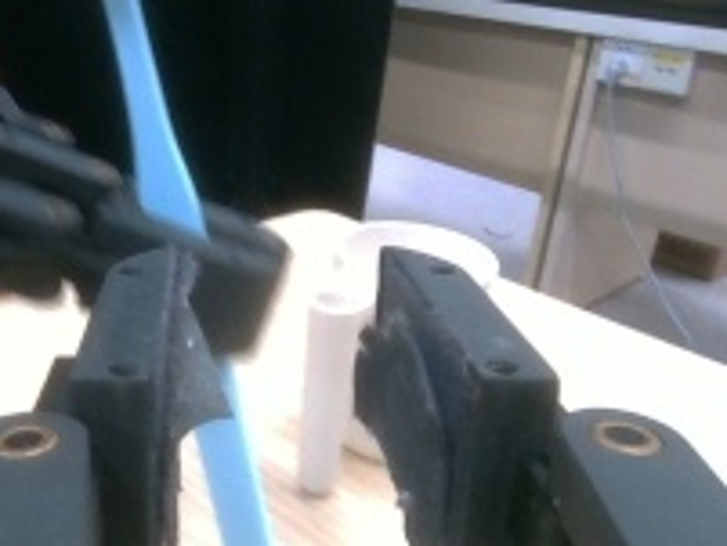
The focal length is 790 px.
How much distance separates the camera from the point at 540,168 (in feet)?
5.881

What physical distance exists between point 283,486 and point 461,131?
5.284ft

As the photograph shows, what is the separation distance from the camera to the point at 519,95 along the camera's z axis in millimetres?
1765

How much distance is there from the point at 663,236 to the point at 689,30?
979mm

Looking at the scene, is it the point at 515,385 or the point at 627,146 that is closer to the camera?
the point at 515,385

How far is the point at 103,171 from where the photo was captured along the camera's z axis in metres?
0.182

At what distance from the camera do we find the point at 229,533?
0.193m

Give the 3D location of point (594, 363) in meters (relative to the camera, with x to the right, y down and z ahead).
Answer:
(0.134, 0.054, 0.506)

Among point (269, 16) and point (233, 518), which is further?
point (269, 16)

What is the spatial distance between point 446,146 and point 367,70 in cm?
54.5

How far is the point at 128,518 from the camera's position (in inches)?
2.83

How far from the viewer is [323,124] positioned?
1.424 m

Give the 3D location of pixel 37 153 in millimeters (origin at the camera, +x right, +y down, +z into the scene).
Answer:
(-77, -29, 177)

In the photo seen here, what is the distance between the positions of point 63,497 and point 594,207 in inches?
71.96

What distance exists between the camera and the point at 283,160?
1429 millimetres

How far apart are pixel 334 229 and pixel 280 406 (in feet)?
0.889

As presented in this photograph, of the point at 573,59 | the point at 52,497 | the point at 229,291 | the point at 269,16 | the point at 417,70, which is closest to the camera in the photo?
the point at 52,497

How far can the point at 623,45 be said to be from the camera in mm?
1616

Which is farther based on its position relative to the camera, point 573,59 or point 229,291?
point 573,59

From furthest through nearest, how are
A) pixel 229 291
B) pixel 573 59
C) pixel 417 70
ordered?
pixel 417 70 → pixel 573 59 → pixel 229 291

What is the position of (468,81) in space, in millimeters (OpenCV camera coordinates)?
(225, -430, 1833)

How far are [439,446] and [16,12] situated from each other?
990mm

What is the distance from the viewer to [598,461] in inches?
2.65
